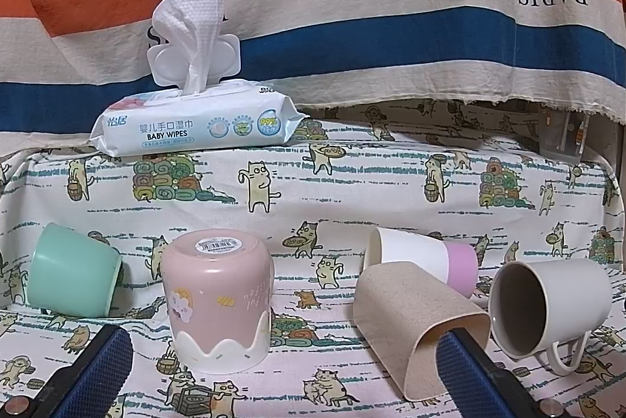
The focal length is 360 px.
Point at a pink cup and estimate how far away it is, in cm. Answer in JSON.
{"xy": [216, 272], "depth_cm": 23.6}
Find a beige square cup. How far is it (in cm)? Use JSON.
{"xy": [402, 309], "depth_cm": 23.2}
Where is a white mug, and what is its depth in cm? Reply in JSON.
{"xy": [552, 312], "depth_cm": 21.3}
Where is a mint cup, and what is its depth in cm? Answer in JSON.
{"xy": [73, 270], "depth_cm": 30.7}
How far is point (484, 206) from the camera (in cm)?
39.4
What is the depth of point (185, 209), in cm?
36.8
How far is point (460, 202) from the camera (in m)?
0.388
